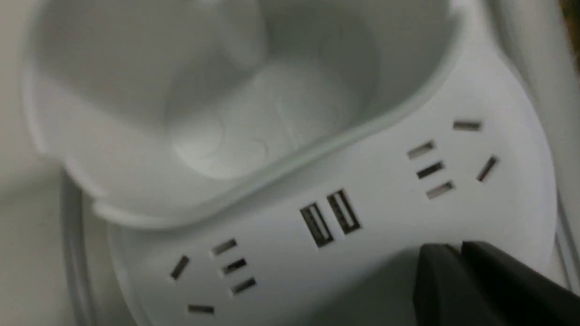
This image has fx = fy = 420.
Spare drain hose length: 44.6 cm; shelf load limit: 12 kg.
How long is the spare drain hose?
The spare drain hose is 44.6 cm long.
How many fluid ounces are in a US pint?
16 fluid ounces
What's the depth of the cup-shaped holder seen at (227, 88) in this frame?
5.3 inches
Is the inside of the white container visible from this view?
Yes, you can see down into it.
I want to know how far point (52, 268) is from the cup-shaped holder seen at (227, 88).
3.5 inches
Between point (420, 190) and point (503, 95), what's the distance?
1.4 inches
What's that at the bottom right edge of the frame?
Black gripper finger
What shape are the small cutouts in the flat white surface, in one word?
Slots
